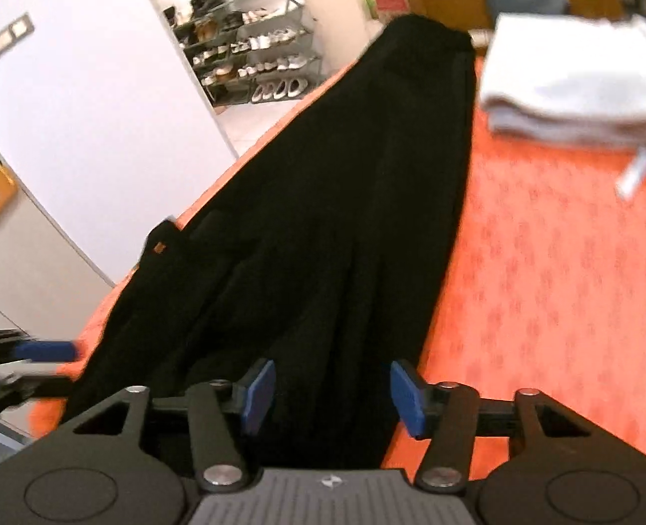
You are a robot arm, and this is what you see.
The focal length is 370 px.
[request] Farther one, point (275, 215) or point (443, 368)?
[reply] point (275, 215)
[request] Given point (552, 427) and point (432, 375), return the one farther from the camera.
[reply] point (432, 375)
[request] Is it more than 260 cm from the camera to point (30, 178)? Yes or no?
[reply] no
